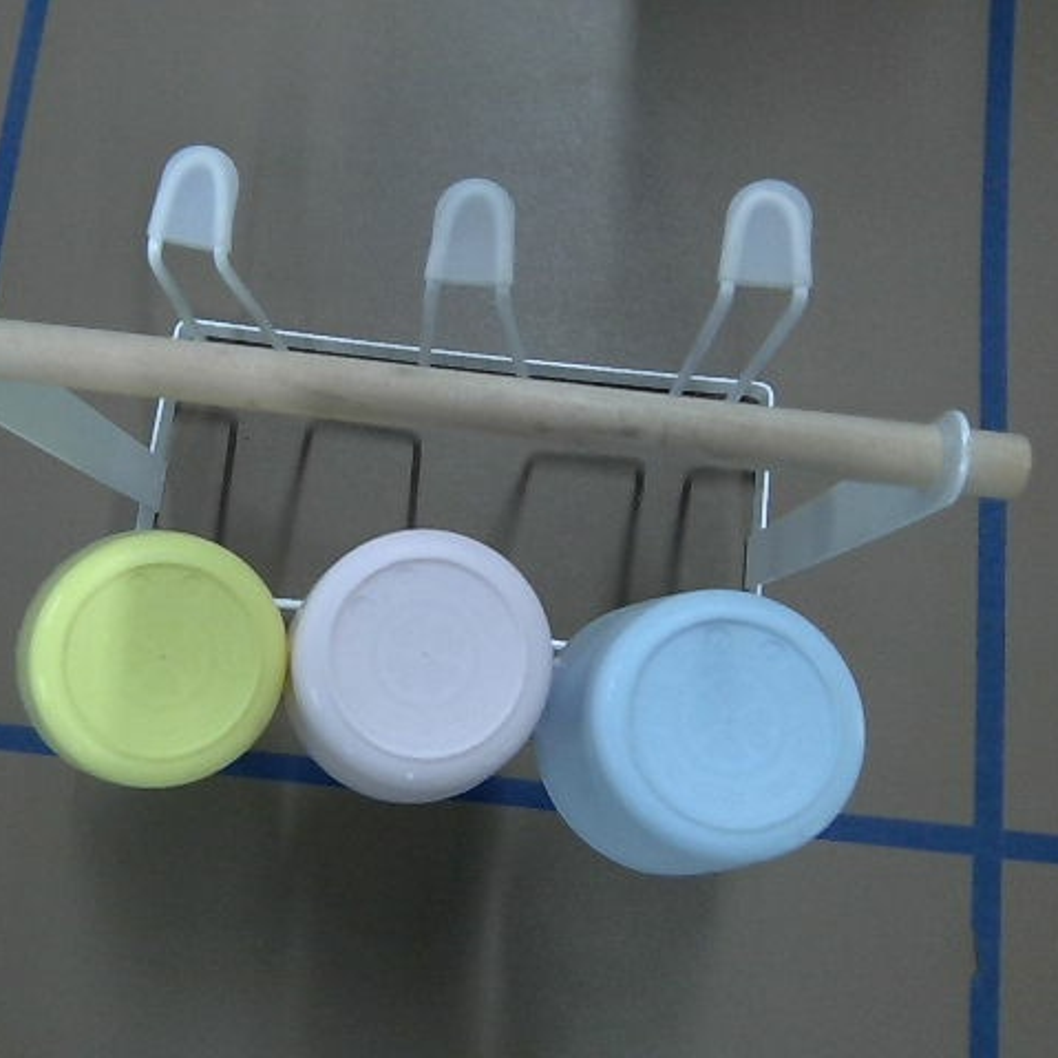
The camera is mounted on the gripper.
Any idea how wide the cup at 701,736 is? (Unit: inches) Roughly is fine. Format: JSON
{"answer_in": 3}
